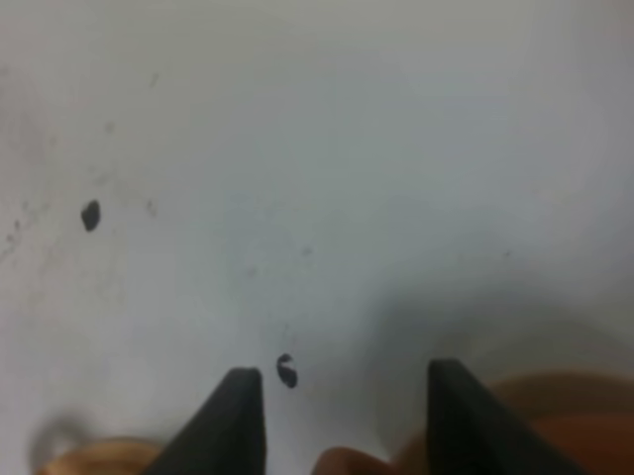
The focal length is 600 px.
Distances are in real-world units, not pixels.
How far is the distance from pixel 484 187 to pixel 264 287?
72mm

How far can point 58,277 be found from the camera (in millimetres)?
184

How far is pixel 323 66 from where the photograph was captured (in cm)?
19.1

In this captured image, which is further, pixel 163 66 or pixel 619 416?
pixel 163 66

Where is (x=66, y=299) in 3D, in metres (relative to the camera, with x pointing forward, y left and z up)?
(0.182, 0.076, -0.018)

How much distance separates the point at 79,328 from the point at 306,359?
2.68 inches

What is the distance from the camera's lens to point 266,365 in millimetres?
172

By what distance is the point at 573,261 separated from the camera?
172 mm

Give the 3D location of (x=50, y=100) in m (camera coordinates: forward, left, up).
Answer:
(0.197, 0.087, 0.045)

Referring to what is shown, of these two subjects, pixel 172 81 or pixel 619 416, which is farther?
pixel 172 81

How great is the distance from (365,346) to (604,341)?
6.6 cm

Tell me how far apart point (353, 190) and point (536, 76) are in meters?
0.066

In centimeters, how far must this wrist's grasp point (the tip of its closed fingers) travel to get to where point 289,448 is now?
5.6

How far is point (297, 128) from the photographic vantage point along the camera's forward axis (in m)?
0.188

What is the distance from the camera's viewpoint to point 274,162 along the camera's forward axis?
18.6cm

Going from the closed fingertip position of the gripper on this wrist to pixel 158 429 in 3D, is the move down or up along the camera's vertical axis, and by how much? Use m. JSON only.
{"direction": "down", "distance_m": 0.024}

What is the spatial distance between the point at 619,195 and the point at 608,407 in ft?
0.196

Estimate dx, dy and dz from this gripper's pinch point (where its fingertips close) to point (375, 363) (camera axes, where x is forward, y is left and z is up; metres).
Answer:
(0.050, -0.013, -0.005)

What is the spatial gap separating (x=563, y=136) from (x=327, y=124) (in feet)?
0.231

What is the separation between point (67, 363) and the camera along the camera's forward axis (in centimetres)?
17.8

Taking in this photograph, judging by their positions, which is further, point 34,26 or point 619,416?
point 34,26

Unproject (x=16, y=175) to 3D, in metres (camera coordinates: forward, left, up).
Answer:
(0.192, 0.096, 0.020)

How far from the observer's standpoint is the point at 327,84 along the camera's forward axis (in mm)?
190

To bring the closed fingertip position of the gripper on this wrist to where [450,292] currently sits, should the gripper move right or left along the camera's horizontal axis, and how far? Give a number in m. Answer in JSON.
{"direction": "right", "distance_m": 0.035}

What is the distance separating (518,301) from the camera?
6.73 inches
